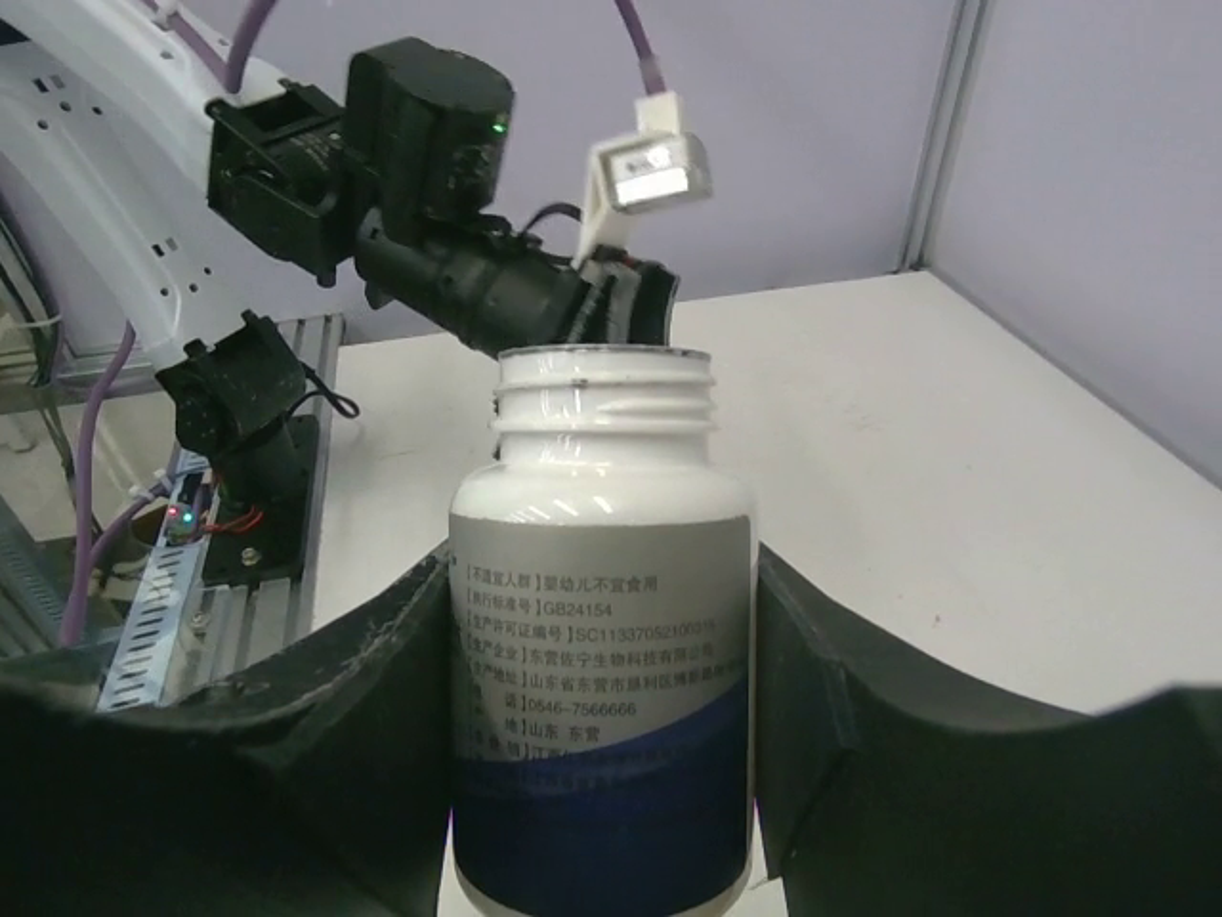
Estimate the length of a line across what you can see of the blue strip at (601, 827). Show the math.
Actual span: about 4.4 cm
Edge pixels: (463, 868), (746, 786)
Span in the image = sqrt((746 - 463)^2 + (868 - 786)^2) = 295 px
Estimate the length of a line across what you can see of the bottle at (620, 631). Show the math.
Actual span: about 4.5 cm
Edge pixels: (455, 631), (753, 631)
Span in the image = 753 - 455 = 298 px
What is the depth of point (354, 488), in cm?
61.0
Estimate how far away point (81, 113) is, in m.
0.438
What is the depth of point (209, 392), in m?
0.501
